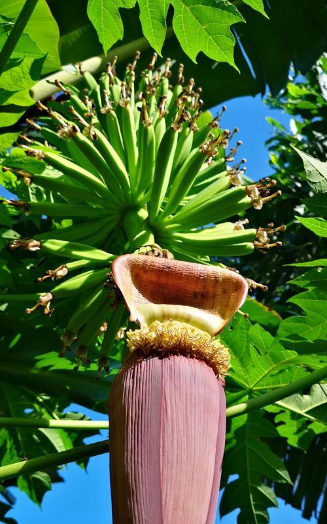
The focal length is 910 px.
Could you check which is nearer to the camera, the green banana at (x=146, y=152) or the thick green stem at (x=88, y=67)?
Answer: green banana
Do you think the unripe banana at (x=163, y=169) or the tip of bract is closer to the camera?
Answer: tip of bract
